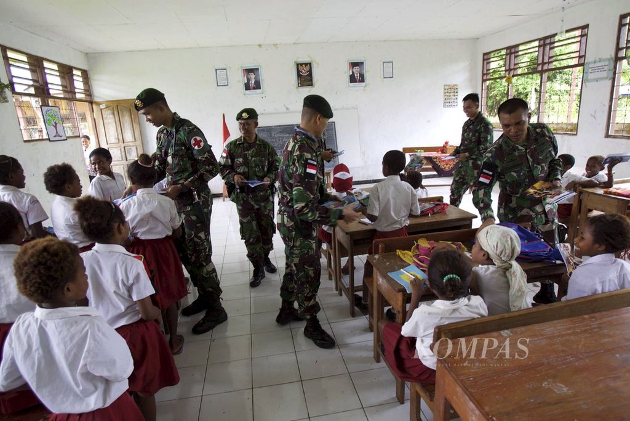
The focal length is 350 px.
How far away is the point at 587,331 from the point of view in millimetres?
1187

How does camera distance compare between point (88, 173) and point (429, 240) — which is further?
point (88, 173)

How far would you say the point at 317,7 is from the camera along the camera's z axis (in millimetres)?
5027

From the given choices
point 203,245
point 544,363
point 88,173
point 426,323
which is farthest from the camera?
point 88,173

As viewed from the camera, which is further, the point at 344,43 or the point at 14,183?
the point at 344,43

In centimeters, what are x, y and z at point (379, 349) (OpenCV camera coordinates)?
(41, 88, 222)

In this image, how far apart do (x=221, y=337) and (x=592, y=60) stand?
6.48 metres

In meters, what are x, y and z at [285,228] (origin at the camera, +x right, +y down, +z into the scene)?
(-0.19, 0.12, 2.30)

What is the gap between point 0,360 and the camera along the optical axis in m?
1.57

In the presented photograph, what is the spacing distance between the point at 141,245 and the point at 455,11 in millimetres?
5924

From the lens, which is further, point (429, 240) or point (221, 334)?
point (221, 334)

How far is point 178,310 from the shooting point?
304 centimetres

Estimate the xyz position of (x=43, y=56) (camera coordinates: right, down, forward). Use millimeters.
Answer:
(-4266, -2416, 5516)

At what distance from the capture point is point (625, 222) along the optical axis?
1597 mm

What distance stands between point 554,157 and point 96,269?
9.51ft

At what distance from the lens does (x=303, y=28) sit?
6215 millimetres

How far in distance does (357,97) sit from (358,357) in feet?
21.8

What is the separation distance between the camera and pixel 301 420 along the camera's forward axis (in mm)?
1849

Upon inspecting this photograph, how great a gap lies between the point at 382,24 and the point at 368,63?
149 cm

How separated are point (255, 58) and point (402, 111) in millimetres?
3475

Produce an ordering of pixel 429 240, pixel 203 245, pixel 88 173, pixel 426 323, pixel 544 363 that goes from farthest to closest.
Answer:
pixel 88 173 > pixel 203 245 > pixel 429 240 > pixel 426 323 > pixel 544 363

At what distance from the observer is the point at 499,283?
5.05 ft

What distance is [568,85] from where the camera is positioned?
594cm
